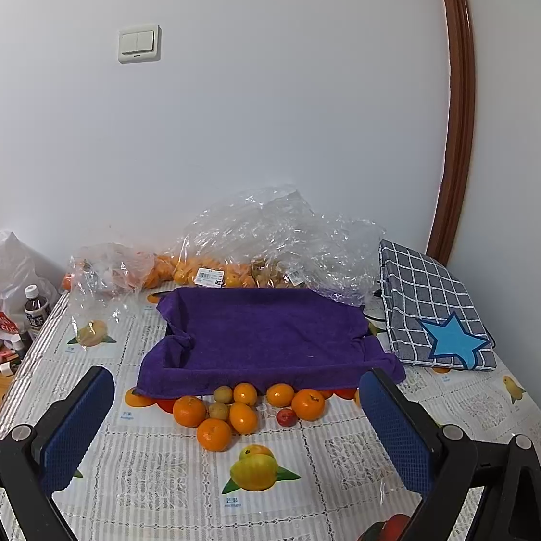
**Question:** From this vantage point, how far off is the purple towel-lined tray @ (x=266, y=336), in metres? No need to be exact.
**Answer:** Approx. 0.49 m.

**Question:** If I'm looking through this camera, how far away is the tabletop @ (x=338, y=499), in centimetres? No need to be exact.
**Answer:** Approx. 24 cm.

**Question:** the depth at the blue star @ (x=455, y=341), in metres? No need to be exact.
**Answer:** Approx. 0.44 m.

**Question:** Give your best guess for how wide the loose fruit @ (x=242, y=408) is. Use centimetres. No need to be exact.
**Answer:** Approx. 3 cm.

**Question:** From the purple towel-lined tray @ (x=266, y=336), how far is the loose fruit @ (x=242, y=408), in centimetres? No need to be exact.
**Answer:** Approx. 17 cm.

